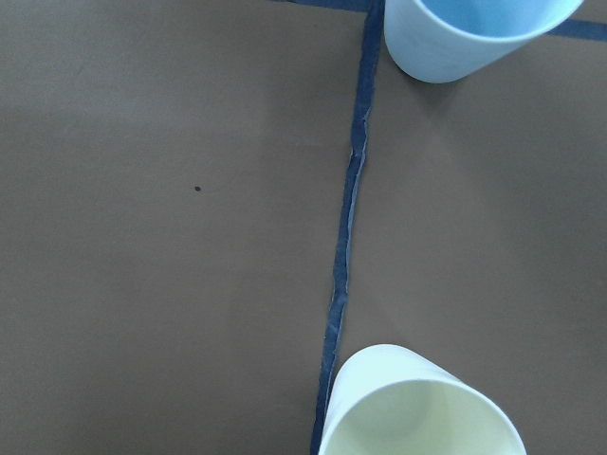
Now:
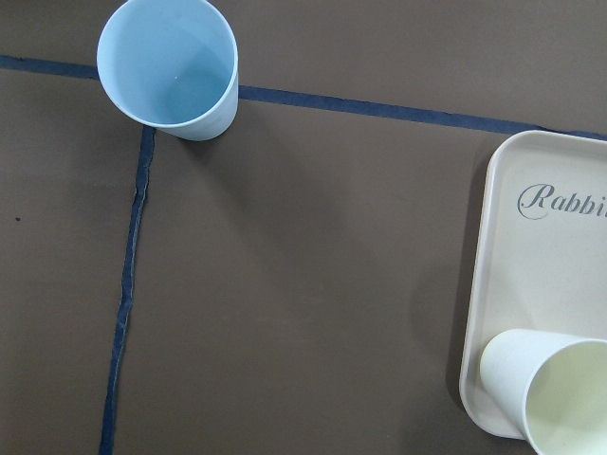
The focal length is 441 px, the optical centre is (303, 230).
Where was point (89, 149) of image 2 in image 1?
[290, 96]
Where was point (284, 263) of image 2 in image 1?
[548, 248]
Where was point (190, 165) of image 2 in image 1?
[422, 117]
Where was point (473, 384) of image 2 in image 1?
out of view
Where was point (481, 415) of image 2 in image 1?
out of view
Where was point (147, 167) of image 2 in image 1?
[365, 120]
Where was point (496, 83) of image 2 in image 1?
out of view
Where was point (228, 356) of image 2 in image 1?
[474, 371]
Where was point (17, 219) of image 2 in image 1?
[197, 188]
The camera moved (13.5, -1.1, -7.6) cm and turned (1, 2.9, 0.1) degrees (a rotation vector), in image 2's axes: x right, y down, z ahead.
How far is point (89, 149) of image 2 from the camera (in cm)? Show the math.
In image 1: (290, 96)
Lens distortion: small
Without the rotation = (290, 96) rotated by (-1, -2.9, -0.1) degrees = (268, 104)
Shift in x = 268 - 89 = 179 px
Pixels from centre = 268 - 303 = -35 px
Depth = (focal length * move right - pixels from centre * move ahead) / shift = (441 * 13.5 - (-35) * (-7.6)) / 179 = (5953.5 - 266) / 179 = 5687.5 / 179 = 31.8 cm
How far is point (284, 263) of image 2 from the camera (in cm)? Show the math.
In image 1: (548, 248)
Lens distortion: small
Without the rotation = (548, 248) rotated by (-1, -2.9, -0.1) degrees = (520, 255)
Shift in x = 520 - 284 = 236 px
Pixels from centre = 520 - 303 = 217 px
Depth = (focal length * move right - pixels from centre * move ahead) / shift = (441 * 13.5 - 217 * (-7.6)) / 236 = (5953.5 - (-1649.2)) / 236 = 7602.7 / 236 = 32.2 cm
